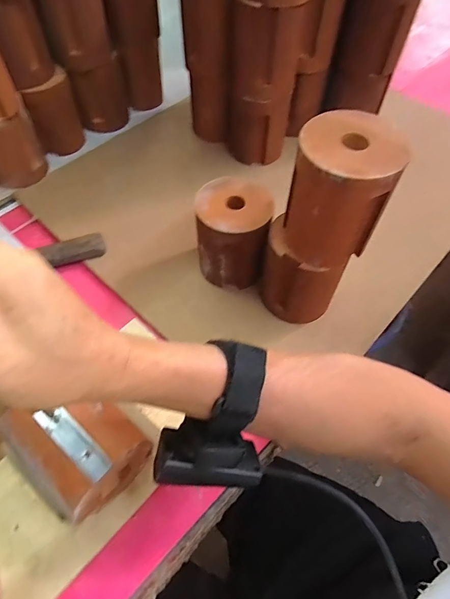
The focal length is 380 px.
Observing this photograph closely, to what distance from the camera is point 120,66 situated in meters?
0.551

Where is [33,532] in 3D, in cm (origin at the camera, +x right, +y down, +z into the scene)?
(-16.1, 19.6, 31.9)

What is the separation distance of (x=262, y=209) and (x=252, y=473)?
241 millimetres

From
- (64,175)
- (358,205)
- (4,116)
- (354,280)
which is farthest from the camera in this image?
(354,280)

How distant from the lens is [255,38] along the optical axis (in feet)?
1.374

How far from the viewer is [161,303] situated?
1.411 ft

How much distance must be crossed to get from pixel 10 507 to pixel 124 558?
10.7cm

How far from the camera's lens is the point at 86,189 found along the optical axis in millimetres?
552

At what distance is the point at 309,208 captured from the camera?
11.67 inches

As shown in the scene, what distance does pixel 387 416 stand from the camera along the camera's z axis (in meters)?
0.254

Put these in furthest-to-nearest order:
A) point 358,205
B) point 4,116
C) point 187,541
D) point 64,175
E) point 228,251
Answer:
point 64,175, point 4,116, point 228,251, point 187,541, point 358,205

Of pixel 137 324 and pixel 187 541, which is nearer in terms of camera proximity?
pixel 187 541

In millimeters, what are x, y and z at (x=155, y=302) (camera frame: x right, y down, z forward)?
(-79, 4, 431)

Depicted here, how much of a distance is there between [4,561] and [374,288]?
25.53 inches

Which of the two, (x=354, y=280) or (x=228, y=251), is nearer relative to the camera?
(x=228, y=251)

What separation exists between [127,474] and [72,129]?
0.489m

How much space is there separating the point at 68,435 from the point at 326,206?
0.259 meters

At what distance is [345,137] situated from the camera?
0.276 meters

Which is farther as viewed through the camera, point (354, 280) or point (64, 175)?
point (354, 280)

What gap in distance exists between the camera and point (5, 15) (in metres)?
0.417

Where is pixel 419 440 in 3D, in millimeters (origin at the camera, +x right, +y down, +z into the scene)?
(129, 93, 250)

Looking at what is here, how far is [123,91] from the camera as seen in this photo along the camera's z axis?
582mm

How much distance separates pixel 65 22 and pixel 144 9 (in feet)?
0.389
